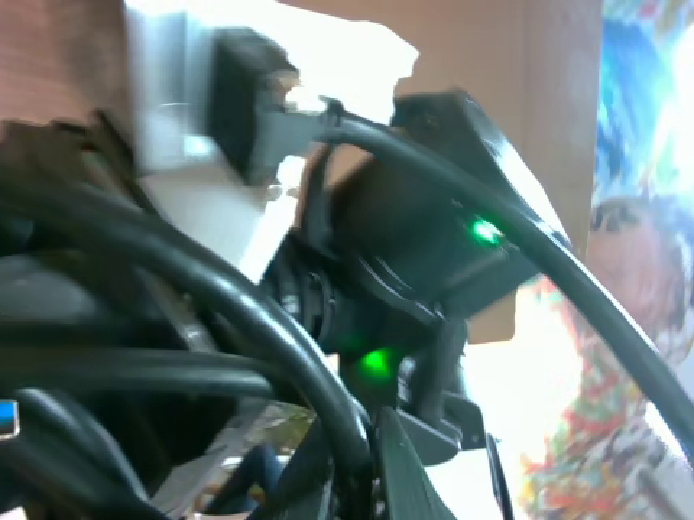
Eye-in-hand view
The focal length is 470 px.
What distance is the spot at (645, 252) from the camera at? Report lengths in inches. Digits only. 96.6
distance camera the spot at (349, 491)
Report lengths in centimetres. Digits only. 7.4
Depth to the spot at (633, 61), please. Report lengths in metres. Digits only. 2.218
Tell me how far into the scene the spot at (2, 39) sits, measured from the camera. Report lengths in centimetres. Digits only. 47.4
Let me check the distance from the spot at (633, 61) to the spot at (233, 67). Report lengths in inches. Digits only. 107.2
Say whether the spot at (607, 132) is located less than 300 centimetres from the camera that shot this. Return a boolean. True
